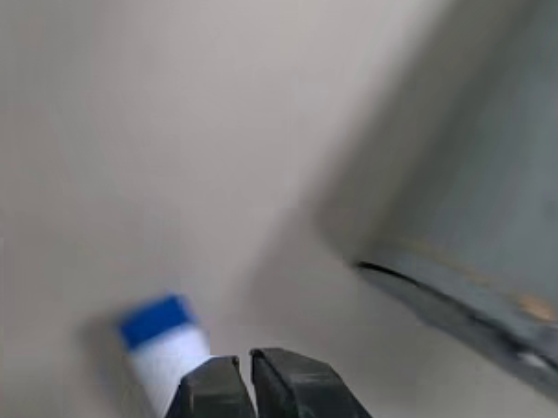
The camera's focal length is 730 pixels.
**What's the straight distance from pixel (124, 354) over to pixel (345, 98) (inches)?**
2.8 in

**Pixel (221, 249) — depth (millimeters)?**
155 mm

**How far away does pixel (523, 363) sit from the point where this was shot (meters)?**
0.139 m

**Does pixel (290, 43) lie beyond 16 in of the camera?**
No

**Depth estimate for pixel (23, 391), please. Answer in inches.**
5.8 in

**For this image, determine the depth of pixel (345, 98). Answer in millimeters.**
163 mm

